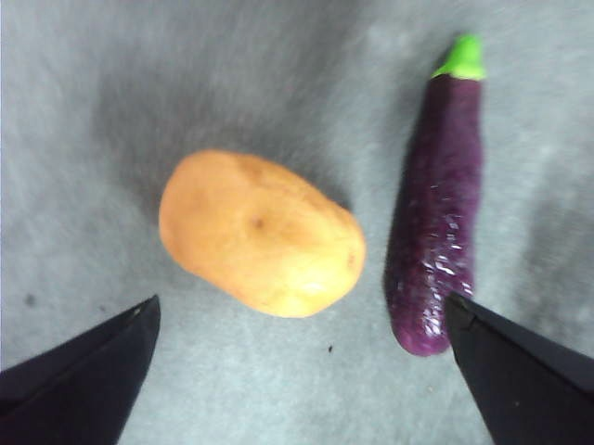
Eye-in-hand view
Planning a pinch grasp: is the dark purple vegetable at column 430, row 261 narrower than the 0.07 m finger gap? yes
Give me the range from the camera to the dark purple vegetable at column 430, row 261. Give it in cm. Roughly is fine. 20
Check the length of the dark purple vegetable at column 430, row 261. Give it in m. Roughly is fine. 0.15
